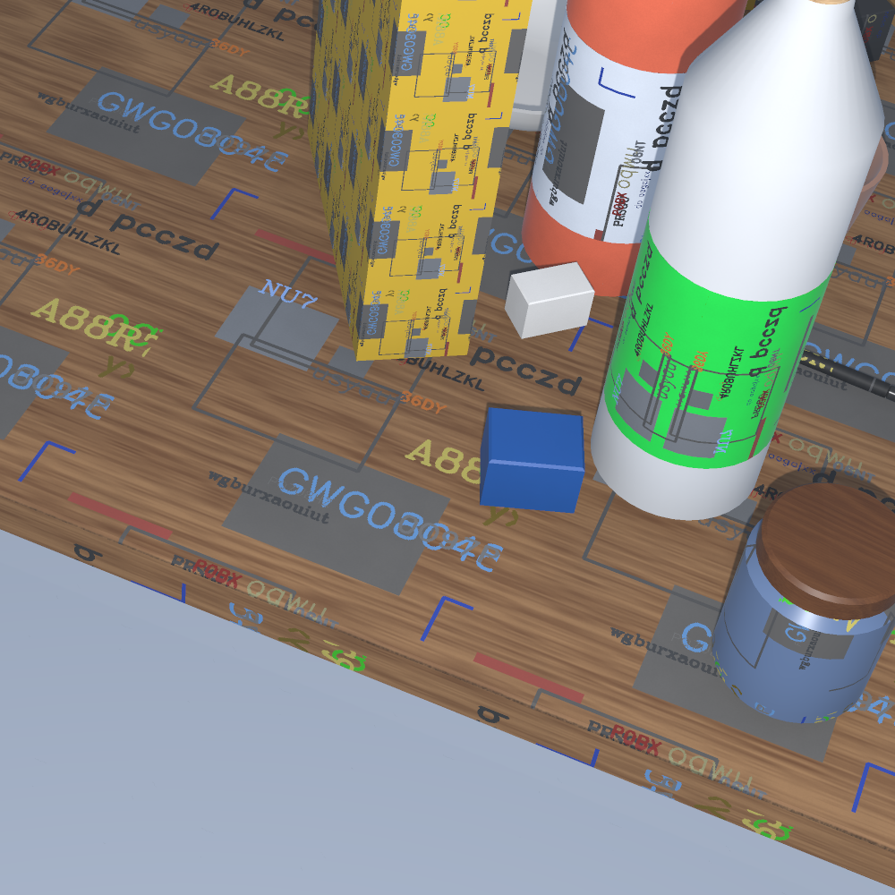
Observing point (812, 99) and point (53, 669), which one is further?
point (53, 669)

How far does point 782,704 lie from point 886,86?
0.500m

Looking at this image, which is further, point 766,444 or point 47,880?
point 47,880

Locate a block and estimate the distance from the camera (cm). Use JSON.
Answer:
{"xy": [532, 460], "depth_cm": 99.9}

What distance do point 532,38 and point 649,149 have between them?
0.242 meters

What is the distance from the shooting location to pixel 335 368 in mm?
1071

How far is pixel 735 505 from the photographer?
3.408 ft

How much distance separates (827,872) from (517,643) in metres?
0.949

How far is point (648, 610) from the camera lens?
3.253ft

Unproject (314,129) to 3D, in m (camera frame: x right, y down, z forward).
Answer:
(-0.075, -0.179, 1.163)

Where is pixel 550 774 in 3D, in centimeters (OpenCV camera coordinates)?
(9.3, 29.4, 185.5)

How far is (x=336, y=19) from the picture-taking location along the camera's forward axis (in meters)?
1.071

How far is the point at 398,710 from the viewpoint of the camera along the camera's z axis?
1881mm

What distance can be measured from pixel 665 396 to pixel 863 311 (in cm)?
22.3

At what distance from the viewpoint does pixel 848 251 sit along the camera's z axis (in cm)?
117.9

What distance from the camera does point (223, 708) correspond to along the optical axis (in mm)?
1860

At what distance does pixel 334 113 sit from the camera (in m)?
1.094

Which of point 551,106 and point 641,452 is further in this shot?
point 551,106
